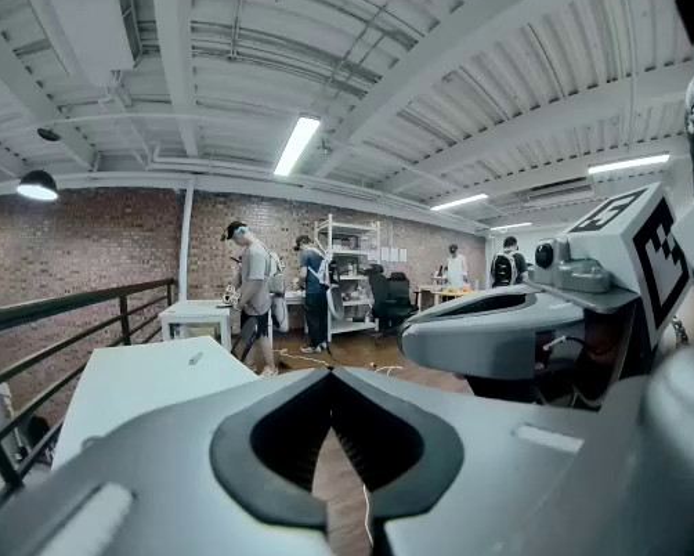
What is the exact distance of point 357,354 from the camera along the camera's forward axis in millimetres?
2735

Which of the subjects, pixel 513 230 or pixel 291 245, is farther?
pixel 513 230

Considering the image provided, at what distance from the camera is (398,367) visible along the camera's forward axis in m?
2.355

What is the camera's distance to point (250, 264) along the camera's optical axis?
5.903 feet

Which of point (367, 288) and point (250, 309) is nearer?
point (250, 309)

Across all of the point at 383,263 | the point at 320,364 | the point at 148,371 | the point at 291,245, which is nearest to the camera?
the point at 148,371

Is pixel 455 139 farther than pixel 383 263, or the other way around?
pixel 383 263

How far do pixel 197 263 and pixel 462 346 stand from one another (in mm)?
3582

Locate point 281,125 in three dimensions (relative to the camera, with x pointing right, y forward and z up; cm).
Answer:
(-74.7, 202.0, 178.6)

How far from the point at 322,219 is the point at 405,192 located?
2.318m

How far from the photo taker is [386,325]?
358.7 cm

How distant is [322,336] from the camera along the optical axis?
283.0cm

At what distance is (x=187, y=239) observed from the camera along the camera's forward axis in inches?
101.29

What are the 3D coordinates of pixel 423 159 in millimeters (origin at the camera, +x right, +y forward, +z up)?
(1309, 3121, 1967)

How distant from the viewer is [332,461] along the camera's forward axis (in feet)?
3.630

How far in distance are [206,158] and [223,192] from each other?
654 millimetres

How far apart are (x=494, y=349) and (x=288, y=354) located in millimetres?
2862

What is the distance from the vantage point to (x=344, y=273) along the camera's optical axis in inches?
136.80

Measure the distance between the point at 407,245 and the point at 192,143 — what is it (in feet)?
15.086

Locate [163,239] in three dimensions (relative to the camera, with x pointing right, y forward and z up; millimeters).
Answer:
(-2791, 2502, 562)

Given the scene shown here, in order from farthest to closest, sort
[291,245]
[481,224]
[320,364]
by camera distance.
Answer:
[481,224], [291,245], [320,364]

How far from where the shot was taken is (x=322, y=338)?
2.831m

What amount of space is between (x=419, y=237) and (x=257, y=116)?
4398mm
